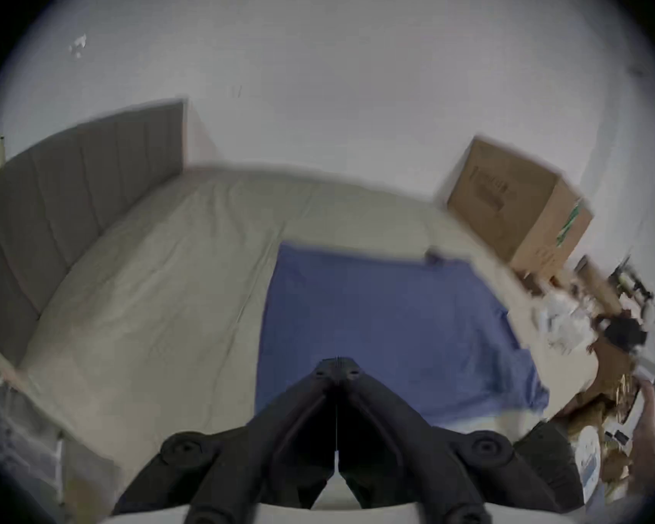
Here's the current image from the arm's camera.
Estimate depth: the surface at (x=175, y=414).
It's 19.5 cm away.

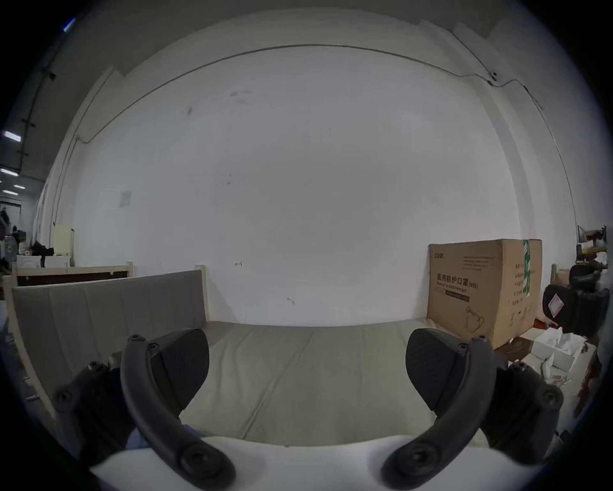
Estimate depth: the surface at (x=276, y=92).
It's 113.7 cm away.

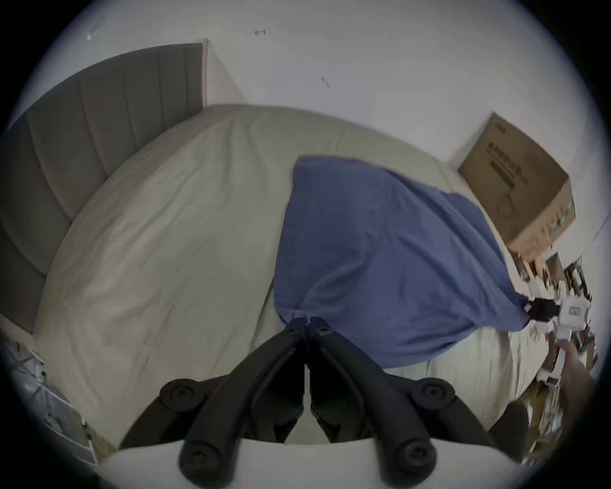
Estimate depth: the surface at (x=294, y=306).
It's 20.3 cm away.

